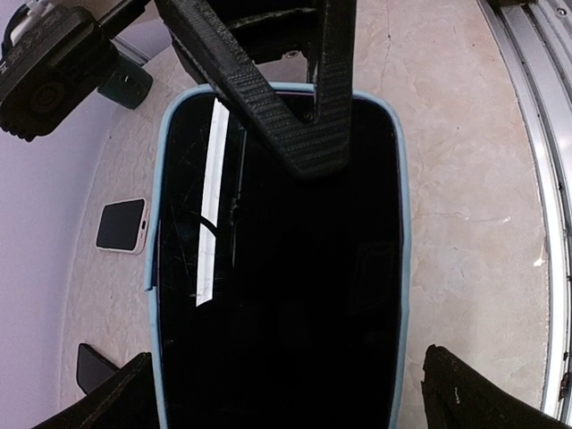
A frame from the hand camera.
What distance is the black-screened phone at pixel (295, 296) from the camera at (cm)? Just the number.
8.2

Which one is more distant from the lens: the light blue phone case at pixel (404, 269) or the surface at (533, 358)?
surface at (533, 358)

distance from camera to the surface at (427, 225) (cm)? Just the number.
19.5

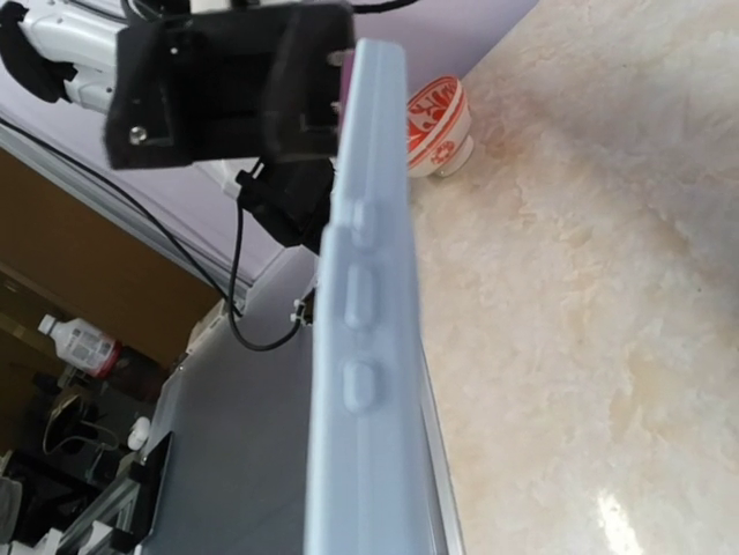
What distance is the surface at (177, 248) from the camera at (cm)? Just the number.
79.3

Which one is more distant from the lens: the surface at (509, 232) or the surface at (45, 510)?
surface at (45, 510)

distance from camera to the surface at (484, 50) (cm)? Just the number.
69.8

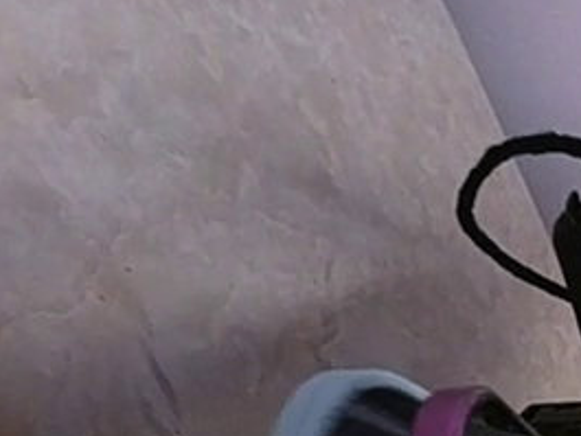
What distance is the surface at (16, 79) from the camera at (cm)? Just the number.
27.9

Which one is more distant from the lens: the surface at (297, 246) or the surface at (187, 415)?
surface at (297, 246)

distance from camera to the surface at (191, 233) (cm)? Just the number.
32.4

